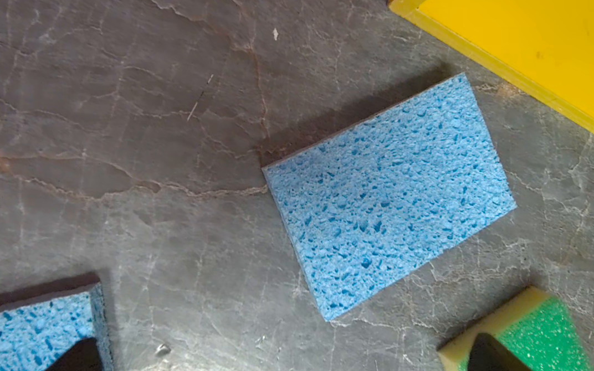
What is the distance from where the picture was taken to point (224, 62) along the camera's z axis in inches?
7.27

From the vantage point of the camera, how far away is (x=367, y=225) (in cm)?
19.1

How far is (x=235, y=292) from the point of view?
7.49 inches

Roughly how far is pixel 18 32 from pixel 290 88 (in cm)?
13.0

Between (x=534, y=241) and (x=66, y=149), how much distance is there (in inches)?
10.14

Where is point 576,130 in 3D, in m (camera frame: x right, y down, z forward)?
(0.172, -0.033, 0.234)

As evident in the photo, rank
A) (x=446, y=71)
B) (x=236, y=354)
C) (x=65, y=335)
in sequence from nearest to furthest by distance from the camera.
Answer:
(x=65, y=335), (x=236, y=354), (x=446, y=71)

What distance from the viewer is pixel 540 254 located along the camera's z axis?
231 millimetres

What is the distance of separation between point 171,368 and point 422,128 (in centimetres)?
16.6

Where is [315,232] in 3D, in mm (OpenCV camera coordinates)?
(9, 20, 184)

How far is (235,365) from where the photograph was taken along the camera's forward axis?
19.1 centimetres

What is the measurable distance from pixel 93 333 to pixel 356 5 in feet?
0.644

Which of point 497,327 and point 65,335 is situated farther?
point 497,327

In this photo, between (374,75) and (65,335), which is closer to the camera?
(65,335)

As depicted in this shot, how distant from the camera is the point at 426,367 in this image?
0.215 m

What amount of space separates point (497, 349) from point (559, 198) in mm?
181

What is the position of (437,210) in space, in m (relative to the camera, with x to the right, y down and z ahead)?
(0.072, 0.011, 0.199)

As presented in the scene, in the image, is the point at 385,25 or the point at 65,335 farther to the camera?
the point at 385,25

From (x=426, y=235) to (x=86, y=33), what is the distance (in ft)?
0.630

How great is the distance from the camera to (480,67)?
0.716 feet

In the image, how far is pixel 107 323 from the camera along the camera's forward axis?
0.177 meters

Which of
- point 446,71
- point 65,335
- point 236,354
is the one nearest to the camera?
point 65,335

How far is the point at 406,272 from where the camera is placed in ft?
0.642
